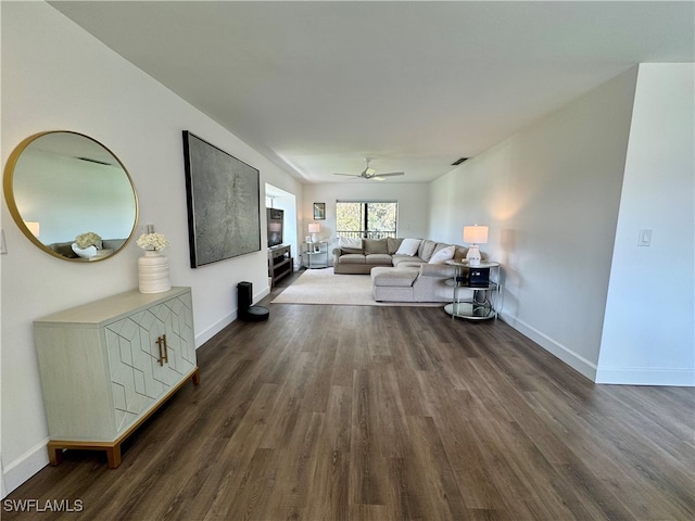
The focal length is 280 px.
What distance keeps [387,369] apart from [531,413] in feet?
3.48

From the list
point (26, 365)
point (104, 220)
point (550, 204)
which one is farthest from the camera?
point (550, 204)

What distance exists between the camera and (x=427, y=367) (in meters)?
2.49

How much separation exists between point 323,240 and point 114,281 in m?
6.46

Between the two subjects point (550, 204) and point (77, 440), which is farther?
point (550, 204)

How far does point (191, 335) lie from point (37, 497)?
102 centimetres

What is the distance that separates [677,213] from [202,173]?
3977mm

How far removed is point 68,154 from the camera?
1542mm

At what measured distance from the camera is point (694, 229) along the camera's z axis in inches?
80.2

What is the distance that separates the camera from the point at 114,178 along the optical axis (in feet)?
5.98

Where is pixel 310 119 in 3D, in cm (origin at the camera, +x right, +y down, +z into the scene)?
(-40, -151, 298)

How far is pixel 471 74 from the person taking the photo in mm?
2035

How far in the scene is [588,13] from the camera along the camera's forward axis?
1441 millimetres

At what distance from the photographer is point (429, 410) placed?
191 centimetres

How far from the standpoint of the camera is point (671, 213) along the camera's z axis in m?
2.04

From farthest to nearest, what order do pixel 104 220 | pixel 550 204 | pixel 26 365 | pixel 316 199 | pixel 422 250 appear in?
pixel 316 199 → pixel 422 250 → pixel 550 204 → pixel 104 220 → pixel 26 365

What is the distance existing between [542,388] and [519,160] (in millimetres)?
2573

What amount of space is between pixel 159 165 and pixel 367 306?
313 centimetres

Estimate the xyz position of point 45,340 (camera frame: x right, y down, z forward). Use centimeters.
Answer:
(-150, 40, 138)

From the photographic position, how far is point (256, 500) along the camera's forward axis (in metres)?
1.28

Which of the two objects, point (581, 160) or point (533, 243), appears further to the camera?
point (533, 243)

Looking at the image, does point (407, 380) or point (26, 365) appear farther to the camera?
point (407, 380)

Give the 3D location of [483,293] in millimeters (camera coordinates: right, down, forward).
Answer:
(2013, 489, 4105)
